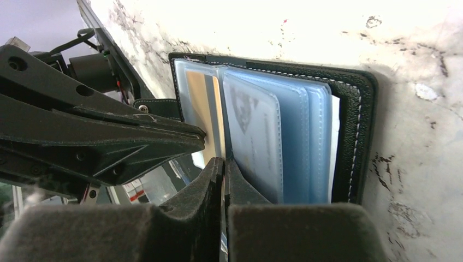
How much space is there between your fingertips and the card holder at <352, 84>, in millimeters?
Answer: 94
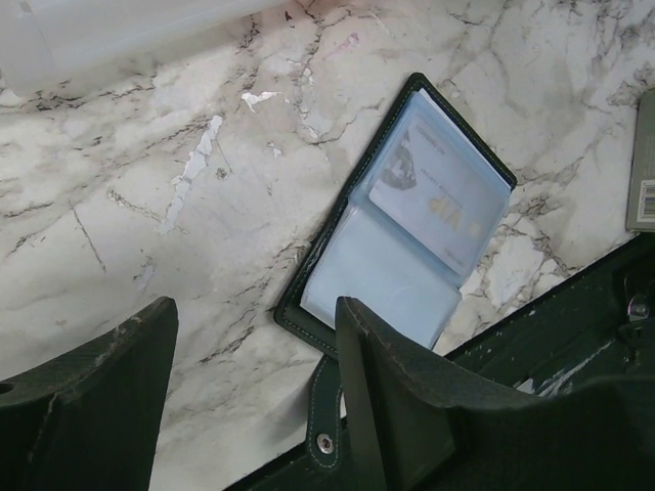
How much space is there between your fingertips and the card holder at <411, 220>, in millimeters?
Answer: 129
